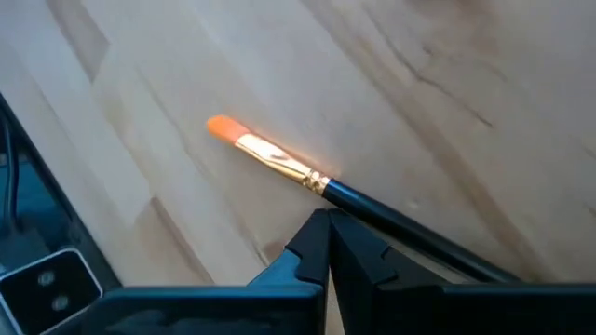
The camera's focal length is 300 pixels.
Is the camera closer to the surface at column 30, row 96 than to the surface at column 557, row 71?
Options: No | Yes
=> No
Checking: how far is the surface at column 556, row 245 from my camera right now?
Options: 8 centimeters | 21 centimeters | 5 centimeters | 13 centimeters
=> 8 centimeters
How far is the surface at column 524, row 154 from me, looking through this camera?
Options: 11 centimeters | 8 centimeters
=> 8 centimeters
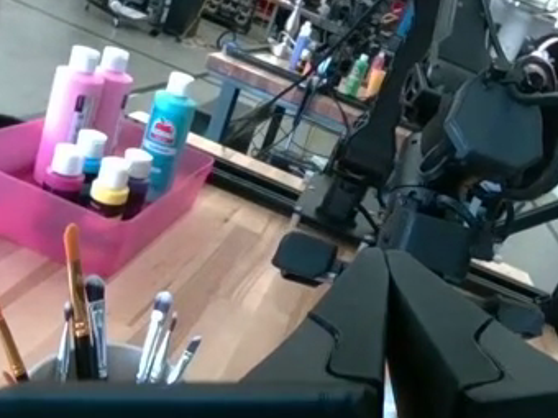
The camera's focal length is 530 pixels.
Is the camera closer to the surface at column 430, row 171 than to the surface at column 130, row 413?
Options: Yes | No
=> No
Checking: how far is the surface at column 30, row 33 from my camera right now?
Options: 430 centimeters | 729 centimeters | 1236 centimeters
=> 430 centimeters
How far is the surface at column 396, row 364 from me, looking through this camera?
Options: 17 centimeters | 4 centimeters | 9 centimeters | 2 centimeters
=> 9 centimeters
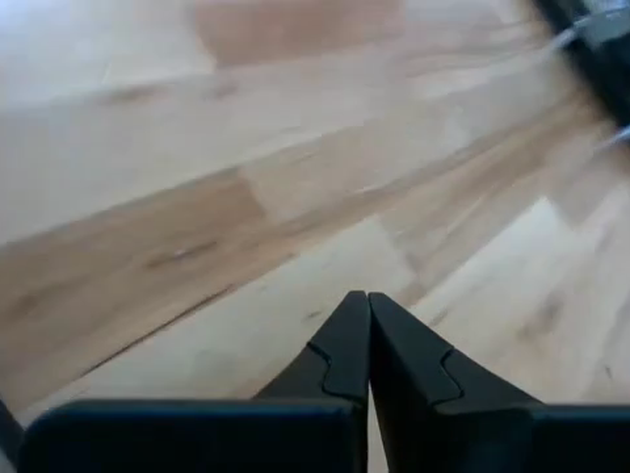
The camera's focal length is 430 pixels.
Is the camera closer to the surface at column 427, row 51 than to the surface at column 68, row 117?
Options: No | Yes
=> No
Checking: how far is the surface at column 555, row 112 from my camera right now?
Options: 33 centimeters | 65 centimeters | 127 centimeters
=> 33 centimeters
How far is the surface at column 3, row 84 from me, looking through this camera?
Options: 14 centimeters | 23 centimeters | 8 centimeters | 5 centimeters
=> 14 centimeters
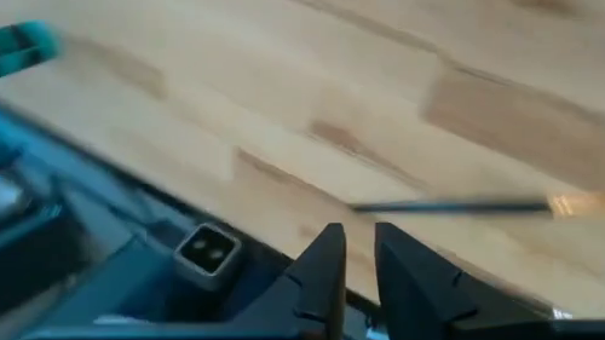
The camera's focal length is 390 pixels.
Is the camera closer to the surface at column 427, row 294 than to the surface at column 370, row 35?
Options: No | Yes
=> Yes
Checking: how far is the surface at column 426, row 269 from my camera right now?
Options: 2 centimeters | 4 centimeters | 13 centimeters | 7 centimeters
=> 7 centimeters
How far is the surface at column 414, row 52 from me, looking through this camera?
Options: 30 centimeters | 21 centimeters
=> 21 centimeters
